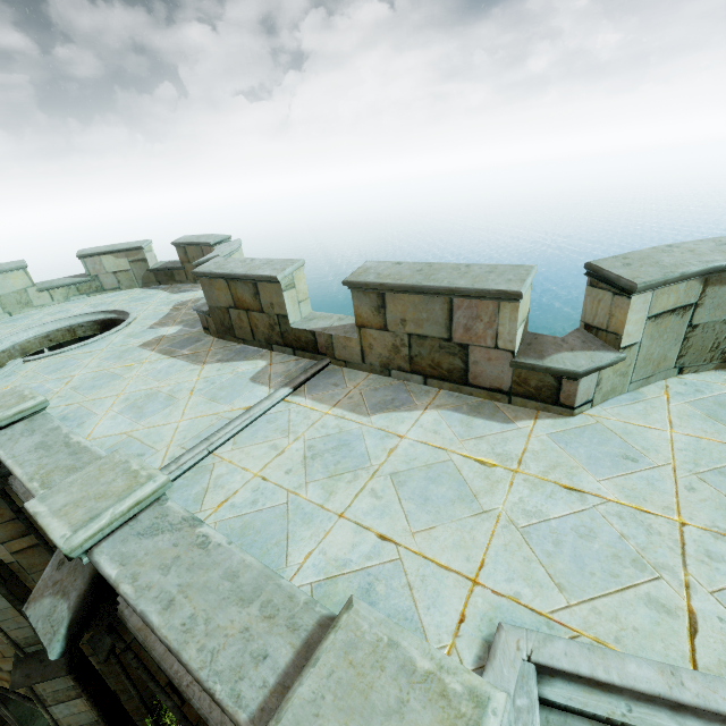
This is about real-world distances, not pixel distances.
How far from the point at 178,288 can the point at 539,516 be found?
501 inches

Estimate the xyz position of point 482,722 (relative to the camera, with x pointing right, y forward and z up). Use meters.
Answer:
(0.56, 1.71, -1.69)

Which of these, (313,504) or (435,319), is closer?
(313,504)

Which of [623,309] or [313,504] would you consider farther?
[623,309]

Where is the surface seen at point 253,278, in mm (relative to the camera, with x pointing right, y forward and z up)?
(-1829, 6066, 1412)

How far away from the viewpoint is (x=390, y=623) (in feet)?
7.00

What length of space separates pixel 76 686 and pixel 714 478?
11035 mm

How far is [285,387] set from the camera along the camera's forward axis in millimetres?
5340

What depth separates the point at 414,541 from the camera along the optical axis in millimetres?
3004

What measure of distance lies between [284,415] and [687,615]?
4.13m

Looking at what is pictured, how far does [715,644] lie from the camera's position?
2.17 meters

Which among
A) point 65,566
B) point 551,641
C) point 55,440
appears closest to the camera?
point 551,641

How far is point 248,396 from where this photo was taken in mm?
5418

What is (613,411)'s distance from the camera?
4.15 m

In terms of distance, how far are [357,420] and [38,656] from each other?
821 centimetres

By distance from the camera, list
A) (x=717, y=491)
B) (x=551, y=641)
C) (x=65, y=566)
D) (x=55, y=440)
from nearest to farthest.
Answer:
(x=551, y=641) < (x=717, y=491) < (x=65, y=566) < (x=55, y=440)

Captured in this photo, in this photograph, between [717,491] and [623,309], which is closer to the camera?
[717,491]

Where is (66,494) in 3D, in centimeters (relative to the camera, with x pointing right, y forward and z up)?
(-281, 344, -124)

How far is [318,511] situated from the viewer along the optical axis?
3.40 m

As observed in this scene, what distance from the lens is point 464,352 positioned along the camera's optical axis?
451 cm

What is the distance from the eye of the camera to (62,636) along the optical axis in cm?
317

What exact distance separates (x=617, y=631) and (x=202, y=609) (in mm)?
2753

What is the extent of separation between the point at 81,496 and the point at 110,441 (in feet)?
5.23
